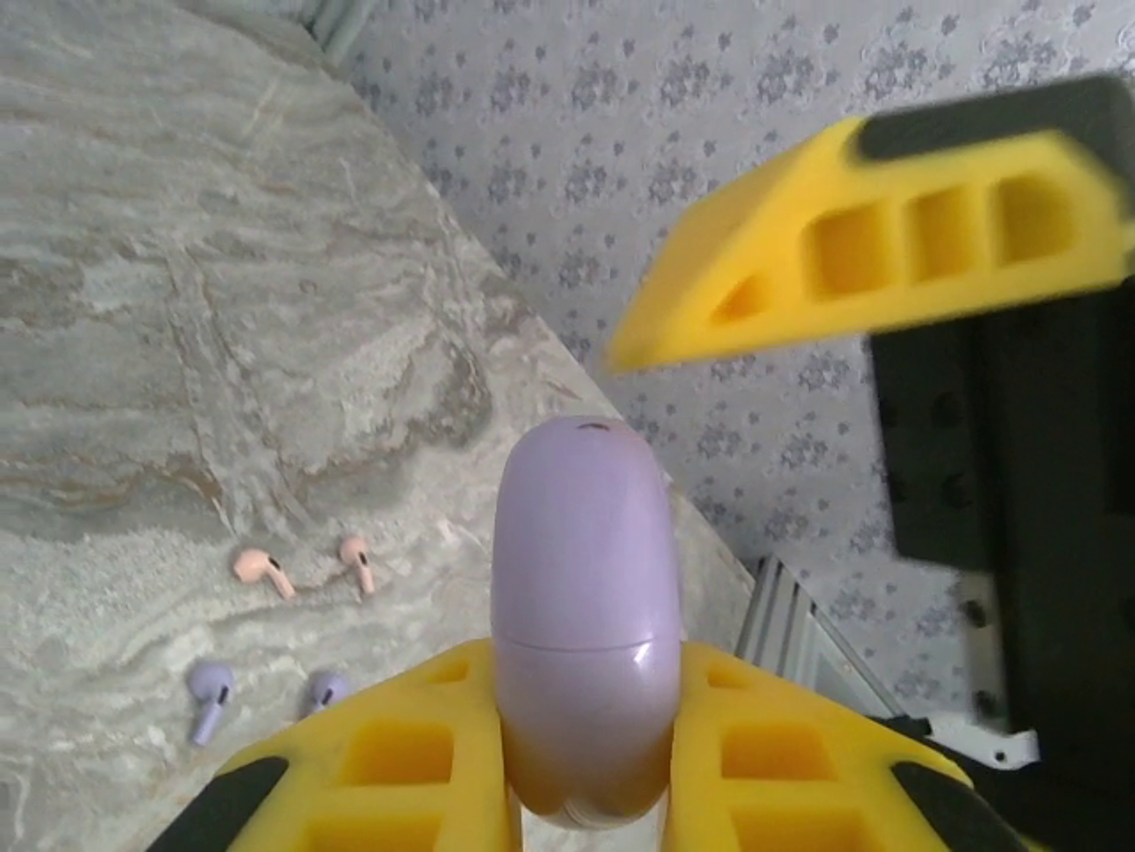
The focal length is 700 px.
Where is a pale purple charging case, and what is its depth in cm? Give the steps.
Location: (586, 554)
Edges: (492, 623), (680, 623)
Size in pixels = 680 - 492 = 188 px
Physical size ≈ 1.9 cm
Distance from the camera = focal length · physical size / size in pixels = 700 · 1.9 / 188 = 7.1 cm
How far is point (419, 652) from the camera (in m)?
0.39
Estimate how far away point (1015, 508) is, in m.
0.13
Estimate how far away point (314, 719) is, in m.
0.07
